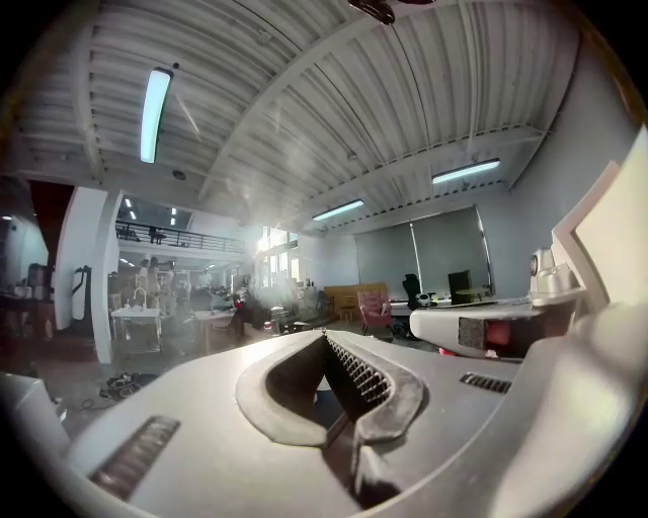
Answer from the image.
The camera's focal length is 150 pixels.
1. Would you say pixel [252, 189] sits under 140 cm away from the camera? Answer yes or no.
No
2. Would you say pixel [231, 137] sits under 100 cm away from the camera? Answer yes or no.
No
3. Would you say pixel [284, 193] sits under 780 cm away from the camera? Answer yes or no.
Yes
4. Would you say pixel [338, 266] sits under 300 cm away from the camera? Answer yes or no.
No
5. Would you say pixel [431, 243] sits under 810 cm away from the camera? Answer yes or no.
Yes
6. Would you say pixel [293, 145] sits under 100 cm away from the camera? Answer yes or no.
No
